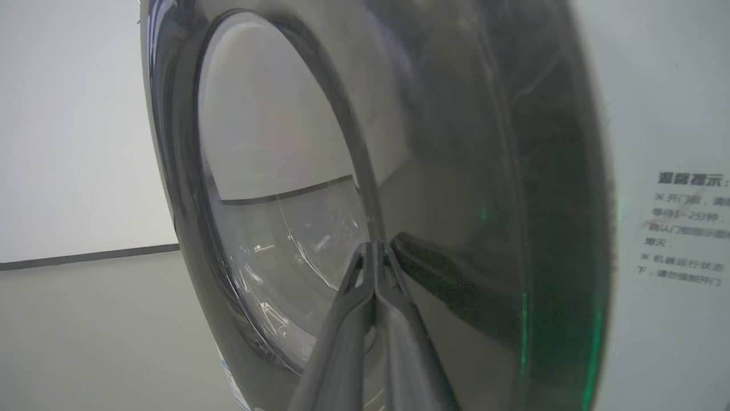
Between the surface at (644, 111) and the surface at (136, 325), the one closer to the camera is the surface at (644, 111).
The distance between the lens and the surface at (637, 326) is 109 mm.
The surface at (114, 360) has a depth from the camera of 708 mm.
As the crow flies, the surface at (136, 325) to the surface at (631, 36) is 1198 mm.
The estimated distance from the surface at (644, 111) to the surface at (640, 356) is 99 mm.
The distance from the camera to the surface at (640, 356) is 110 mm.
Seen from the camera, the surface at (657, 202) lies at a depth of 97 mm.
